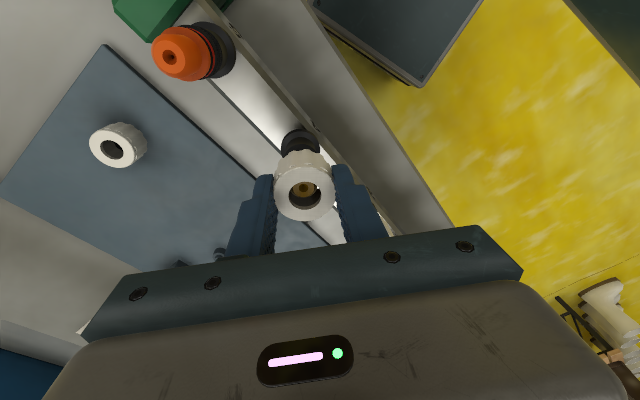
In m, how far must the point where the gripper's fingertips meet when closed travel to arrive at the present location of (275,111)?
0.070

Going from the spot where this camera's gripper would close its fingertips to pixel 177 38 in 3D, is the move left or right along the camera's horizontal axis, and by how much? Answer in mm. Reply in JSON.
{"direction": "left", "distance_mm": 53}

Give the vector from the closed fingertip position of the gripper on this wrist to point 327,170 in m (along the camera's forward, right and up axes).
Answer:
(-0.013, 0.015, 0.007)

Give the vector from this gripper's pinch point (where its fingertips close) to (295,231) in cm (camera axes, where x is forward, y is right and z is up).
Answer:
(17.7, -2.3, -5.3)

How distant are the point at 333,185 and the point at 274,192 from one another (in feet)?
0.111

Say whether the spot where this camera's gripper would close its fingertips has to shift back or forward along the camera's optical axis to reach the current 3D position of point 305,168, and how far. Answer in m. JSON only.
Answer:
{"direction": "back", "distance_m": 0.025}

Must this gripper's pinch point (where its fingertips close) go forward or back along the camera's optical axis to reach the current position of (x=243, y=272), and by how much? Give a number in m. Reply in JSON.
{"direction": "back", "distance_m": 0.090}

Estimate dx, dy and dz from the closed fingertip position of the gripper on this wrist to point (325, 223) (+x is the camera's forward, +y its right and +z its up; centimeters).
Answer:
(18.5, 1.8, -4.3)

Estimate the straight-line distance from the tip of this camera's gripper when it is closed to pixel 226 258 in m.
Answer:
0.082

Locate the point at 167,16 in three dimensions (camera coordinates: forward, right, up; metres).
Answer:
(0.154, -0.092, 0.111)

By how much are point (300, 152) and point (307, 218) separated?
0.134 ft

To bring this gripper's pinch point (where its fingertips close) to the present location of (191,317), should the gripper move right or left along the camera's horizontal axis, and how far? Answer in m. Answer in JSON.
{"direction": "left", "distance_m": 0.021}

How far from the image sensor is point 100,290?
1.234 ft

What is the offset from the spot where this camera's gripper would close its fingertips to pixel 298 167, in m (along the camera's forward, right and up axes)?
(-0.025, -0.002, 0.007)

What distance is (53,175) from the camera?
27.0cm

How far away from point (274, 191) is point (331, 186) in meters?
0.033

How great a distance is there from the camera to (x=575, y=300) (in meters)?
2.025

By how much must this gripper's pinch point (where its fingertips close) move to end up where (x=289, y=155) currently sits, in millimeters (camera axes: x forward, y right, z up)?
(-8, -8, 16)

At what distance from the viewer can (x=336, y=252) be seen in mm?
75

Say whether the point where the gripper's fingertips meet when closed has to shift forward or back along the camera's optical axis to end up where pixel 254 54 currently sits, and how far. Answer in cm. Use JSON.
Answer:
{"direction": "forward", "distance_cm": 2.8}
